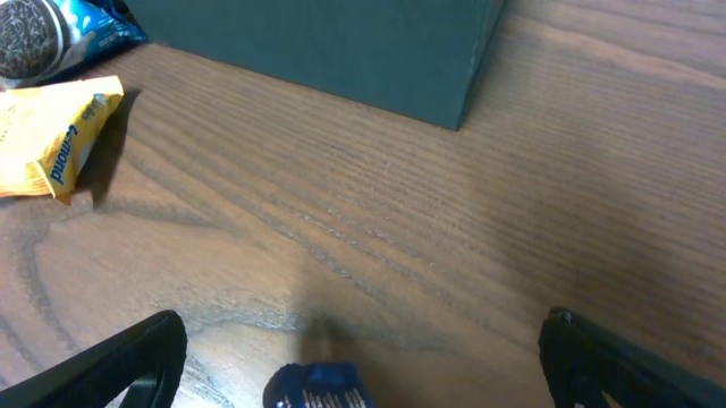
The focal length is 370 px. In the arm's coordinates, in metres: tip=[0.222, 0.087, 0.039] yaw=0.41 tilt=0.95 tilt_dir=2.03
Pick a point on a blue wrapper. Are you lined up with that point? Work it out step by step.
Blue wrapper: pixel (321, 385)
Going straight down, the gripper lands at: (368, 361)
Error right in the picture ≈ -0.014 m
Error up in the picture ≈ -0.009 m
Picture right, in the arm's axes = (cos(yaw), sin(yaw)) = (cos(0.41), sin(0.41)) = (0.917, 0.399)
Picture up, in the arm's axes = (-sin(yaw), cos(yaw)) = (-0.399, 0.917)
Move = error right × picture right + error up × picture up = -0.014 × (0.917, 0.399) + (-0.009) × (-0.399, 0.917) = (-0.009, -0.014) m
New position = tip + move = (0.222, 0.087) + (-0.009, -0.014) = (0.213, 0.073) m
Distance to move = √((-0.009)² + (-0.014)²) = 0.017 m
Lined up (within 0.02 m)? 0.017 < 0.02, so yes
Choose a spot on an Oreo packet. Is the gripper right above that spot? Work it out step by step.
Oreo packet: pixel (59, 33)
Going straight down, the gripper lands at: (368, 361)
Error right in the picture ≈ -0.168 m
Error up in the picture ≈ 0.163 m
Picture right, in the arm's axes = (cos(yaw), sin(yaw)) = (cos(0.41), sin(0.41)) = (0.917, 0.399)
Picture up, in the arm's axes = (-sin(yaw), cos(yaw)) = (-0.399, 0.917)
Move = error right × picture right + error up × picture up = -0.168 × (0.917, 0.399) + 0.163 × (-0.399, 0.917) = (-0.219, 0.082) m
New position = tip + move = (0.222, 0.087) + (-0.219, 0.082) = (0.003, 0.169) m
Distance to move = √((-0.219)² + 0.082²) = 0.234 m
Lined up (within 0.02 m)? 0.234 ≥ 0.02, so no
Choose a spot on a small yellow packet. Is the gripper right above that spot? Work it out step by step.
Small yellow packet: pixel (53, 115)
Going straight down, the gripper lands at: (368, 361)
Error right in the picture ≈ -0.150 m
Error up in the picture ≈ 0.107 m
Picture right, in the arm's axes = (cos(yaw), sin(yaw)) = (cos(0.41), sin(0.41)) = (0.917, 0.399)
Picture up, in the arm's axes = (-sin(yaw), cos(yaw)) = (-0.399, 0.917)
Move = error right × picture right + error up × picture up = -0.150 × (0.917, 0.399) + 0.107 × (-0.399, 0.917) = (-0.180, 0.038) m
New position = tip + move = (0.222, 0.087) + (-0.180, 0.038) = (0.042, 0.125) m
Distance to move = √((-0.180)² + 0.038²) = 0.184 m
Lined up (within 0.02 m)? 0.184 ≥ 0.02, so no
